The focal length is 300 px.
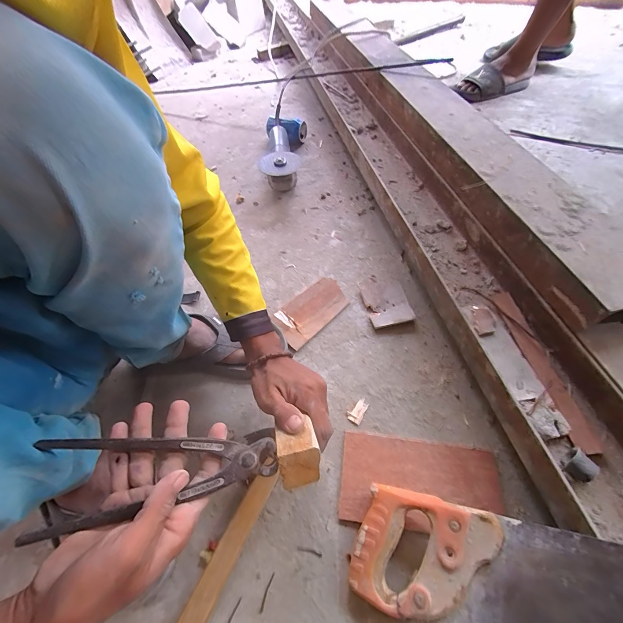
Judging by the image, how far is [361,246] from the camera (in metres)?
0.63

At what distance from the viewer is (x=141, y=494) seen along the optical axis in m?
0.25

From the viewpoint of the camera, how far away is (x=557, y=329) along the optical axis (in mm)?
403

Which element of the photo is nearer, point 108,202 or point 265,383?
point 108,202

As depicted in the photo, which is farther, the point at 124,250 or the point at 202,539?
the point at 202,539

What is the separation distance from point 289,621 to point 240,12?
2132 millimetres

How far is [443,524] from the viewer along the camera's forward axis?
0.31 meters

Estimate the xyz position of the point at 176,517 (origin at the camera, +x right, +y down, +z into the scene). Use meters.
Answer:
(-0.107, 0.164, 0.234)

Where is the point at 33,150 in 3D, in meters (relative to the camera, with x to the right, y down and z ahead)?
(-0.117, -0.067, 0.124)

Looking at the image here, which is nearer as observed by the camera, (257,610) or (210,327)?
(257,610)

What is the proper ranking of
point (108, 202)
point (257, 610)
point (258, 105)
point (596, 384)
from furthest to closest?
point (258, 105) → point (596, 384) → point (257, 610) → point (108, 202)

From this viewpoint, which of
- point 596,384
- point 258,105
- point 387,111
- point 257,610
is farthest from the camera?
point 258,105

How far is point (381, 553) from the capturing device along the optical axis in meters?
0.32

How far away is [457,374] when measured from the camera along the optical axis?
454mm

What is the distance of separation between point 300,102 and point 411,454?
3.784 ft

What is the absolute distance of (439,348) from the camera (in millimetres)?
480

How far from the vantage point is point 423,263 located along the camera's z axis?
49.5 cm

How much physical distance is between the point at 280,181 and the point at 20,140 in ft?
1.96

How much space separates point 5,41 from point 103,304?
5.87 inches

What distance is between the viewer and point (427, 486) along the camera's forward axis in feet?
1.24

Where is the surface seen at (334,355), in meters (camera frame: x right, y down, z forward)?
(0.038, 0.074, 0.494)

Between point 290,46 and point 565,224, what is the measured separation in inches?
53.56

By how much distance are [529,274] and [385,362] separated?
24.5cm
